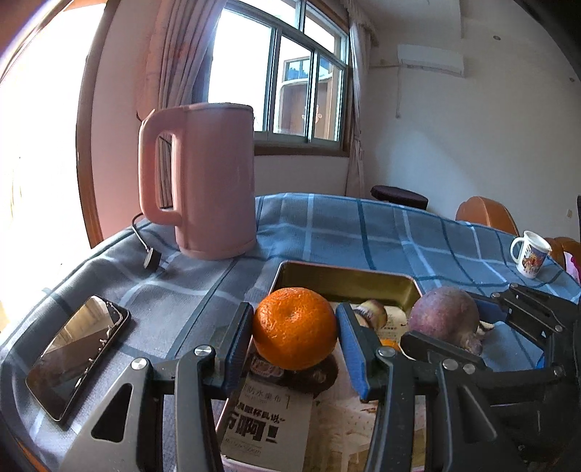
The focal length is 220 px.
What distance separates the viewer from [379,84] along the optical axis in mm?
1964

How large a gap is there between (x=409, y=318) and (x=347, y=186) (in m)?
2.507

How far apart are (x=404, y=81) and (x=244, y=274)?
2.818 m

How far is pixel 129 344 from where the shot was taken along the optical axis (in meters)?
0.157

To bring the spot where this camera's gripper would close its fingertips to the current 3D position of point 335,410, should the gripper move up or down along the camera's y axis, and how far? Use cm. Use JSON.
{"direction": "down", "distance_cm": 8.3}

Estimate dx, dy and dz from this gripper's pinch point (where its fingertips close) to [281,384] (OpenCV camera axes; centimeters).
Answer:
(-0.8, 6.6, 1.5)

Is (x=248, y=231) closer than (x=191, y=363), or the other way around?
(x=191, y=363)

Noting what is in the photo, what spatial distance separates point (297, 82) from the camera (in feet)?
4.714

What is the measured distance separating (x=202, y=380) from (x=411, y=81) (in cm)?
292.2

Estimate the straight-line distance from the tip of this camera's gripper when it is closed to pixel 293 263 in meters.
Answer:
0.103

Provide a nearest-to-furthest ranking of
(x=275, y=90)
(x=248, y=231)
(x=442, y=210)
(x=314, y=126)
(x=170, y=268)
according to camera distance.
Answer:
(x=170, y=268) → (x=248, y=231) → (x=275, y=90) → (x=314, y=126) → (x=442, y=210)

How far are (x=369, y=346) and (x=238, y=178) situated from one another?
282mm

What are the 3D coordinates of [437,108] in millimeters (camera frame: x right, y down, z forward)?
(1594, -1560, 1690)

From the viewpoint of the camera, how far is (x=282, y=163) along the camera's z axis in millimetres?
1480

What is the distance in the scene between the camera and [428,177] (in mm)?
2079

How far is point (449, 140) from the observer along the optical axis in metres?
1.758

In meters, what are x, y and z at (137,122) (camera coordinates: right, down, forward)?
(-0.629, -0.519, 0.627)

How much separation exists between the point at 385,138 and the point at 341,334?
2732 millimetres

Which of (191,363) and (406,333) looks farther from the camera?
(406,333)

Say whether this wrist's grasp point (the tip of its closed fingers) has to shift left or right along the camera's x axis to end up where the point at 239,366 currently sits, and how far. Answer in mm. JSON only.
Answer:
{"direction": "left", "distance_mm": 22}

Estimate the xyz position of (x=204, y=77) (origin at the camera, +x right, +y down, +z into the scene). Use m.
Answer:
(-0.422, -0.828, 0.767)

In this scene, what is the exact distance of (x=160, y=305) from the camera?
20.9cm

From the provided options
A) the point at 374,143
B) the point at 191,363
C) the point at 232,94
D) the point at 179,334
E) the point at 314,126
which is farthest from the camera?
the point at 374,143

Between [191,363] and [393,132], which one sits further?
[393,132]

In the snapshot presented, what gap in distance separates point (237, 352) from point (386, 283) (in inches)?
7.48

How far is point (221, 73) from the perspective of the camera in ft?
2.971

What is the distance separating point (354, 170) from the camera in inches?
91.76
